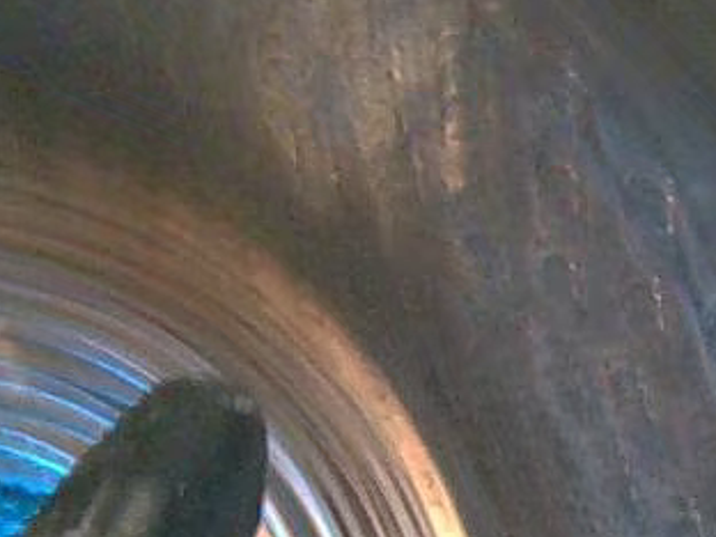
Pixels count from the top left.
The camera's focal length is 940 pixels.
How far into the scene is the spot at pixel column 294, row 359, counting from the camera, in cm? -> 53.9 cm
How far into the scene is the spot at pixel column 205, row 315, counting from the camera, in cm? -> 55.2 cm
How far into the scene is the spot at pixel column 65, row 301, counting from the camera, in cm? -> 52.6 cm
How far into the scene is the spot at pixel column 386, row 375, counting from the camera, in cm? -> 51.3 cm
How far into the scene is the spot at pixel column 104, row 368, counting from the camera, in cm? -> 52.5 cm
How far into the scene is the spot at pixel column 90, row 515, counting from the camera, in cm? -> 6.9 cm
